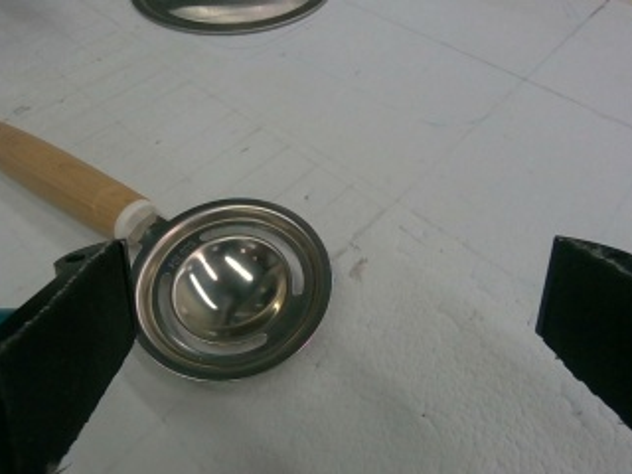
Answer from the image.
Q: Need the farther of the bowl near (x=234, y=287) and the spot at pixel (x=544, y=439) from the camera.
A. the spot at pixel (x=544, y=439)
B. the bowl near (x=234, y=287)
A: B.
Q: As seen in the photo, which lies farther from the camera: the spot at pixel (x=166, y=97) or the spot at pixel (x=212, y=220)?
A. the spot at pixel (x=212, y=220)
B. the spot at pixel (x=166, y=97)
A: B.
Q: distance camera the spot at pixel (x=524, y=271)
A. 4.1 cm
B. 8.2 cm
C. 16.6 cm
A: C.
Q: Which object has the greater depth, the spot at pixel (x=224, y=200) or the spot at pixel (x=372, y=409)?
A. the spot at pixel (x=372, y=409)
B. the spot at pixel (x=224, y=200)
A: B.
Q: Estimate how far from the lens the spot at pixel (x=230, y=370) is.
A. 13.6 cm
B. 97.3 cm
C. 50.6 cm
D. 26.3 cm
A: A.
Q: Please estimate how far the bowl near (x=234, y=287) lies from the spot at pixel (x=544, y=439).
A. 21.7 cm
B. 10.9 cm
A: B.
